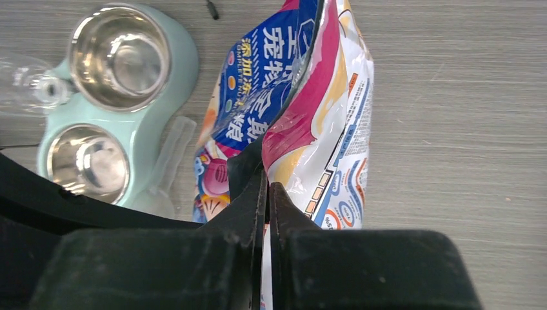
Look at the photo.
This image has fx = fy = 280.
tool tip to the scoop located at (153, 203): 0.316 metres.
